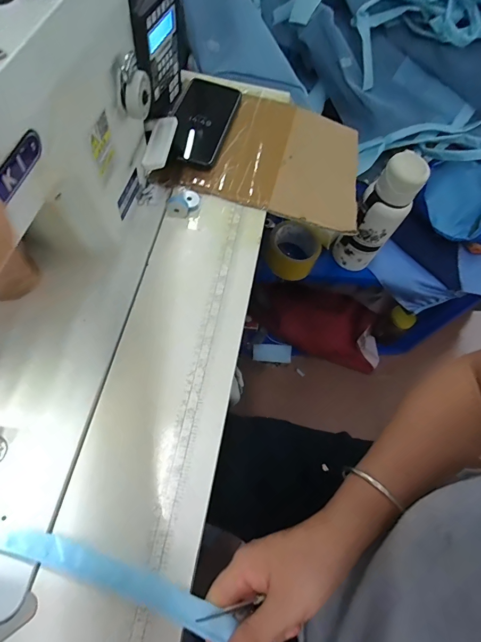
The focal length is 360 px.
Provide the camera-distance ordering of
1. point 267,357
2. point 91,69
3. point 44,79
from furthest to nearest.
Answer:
1. point 267,357
2. point 91,69
3. point 44,79

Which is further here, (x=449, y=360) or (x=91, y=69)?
(x=449, y=360)

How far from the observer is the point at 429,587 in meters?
0.222

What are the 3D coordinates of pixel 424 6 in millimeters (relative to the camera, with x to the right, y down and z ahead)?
(357, -609, 697)

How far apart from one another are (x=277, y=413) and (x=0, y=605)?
942 mm

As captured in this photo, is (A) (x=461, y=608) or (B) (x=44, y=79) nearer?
(A) (x=461, y=608)

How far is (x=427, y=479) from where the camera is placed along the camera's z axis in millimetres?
327

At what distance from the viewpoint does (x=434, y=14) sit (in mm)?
694

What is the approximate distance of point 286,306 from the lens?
110.7cm

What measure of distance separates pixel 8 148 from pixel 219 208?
261mm

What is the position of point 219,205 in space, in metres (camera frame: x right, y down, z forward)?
(-0.026, -0.145, 0.451)

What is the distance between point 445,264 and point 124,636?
75.9cm

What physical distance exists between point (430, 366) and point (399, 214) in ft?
5.071

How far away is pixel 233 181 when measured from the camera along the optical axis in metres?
0.467

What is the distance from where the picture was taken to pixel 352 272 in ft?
2.406

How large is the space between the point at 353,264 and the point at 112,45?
520 mm

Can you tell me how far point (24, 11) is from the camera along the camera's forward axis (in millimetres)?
228

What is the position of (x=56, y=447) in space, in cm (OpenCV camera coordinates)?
(-16.5, 11.3, 32.2)

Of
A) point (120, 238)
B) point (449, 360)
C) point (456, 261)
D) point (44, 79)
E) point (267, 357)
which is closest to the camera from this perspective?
point (44, 79)

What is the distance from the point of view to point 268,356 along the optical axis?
1.162m

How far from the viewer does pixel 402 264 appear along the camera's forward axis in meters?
0.736

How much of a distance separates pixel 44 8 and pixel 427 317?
3.434 feet

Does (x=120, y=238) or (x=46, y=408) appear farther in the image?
(x=120, y=238)
